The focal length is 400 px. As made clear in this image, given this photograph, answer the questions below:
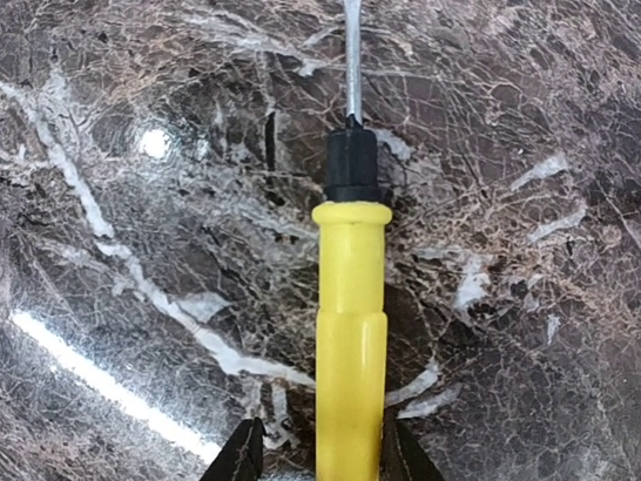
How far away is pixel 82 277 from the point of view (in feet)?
0.352

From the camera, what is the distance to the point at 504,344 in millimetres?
106

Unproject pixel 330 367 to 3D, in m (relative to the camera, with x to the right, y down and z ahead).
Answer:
(0.002, 0.030, 0.091)

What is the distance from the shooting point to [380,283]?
0.093 metres

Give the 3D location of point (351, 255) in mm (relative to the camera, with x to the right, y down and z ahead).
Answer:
(7, 3, 90)

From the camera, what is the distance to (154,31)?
0.357ft

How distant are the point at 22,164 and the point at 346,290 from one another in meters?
0.114

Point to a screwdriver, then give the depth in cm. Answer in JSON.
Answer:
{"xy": [351, 351], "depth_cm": 8.9}

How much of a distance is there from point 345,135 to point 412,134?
2.5 cm

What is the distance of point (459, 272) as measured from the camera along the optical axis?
10.7cm

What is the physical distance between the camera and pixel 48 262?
10.7 centimetres

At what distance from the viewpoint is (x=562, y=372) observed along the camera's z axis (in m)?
0.106

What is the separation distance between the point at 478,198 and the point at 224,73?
8.1 cm

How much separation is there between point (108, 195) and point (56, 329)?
47 millimetres

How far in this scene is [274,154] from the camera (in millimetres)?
108
